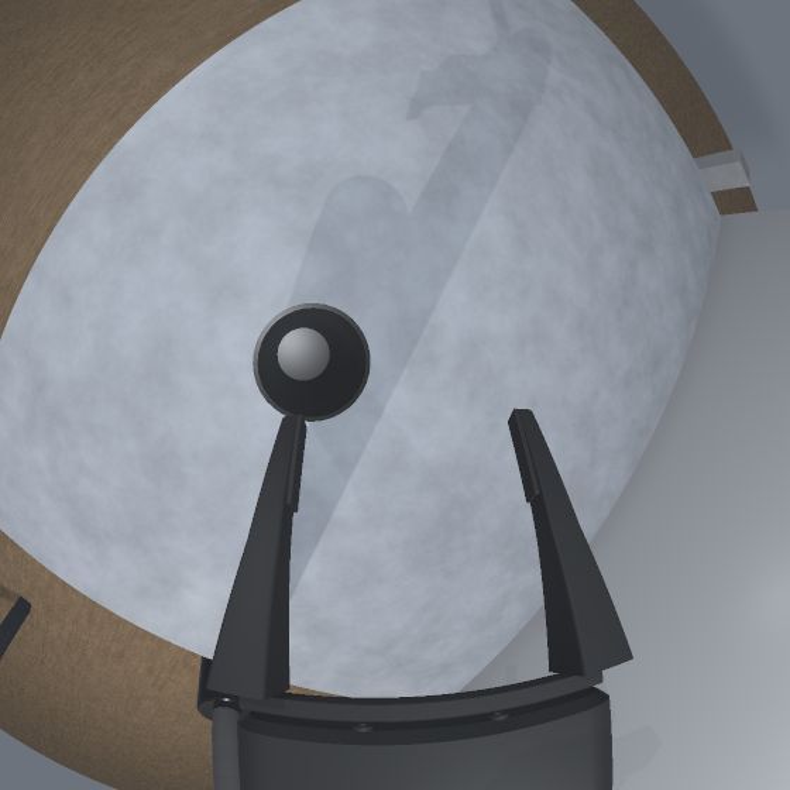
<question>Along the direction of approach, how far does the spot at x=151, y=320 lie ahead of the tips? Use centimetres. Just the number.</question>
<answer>14.4</answer>
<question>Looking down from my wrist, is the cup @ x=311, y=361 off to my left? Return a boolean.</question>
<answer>True</answer>
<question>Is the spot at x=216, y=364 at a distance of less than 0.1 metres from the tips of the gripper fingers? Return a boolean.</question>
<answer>False</answer>
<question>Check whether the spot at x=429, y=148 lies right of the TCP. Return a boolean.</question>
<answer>True</answer>
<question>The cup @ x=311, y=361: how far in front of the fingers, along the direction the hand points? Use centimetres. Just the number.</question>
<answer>14.2</answer>
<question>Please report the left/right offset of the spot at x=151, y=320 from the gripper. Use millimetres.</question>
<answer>left by 219</answer>
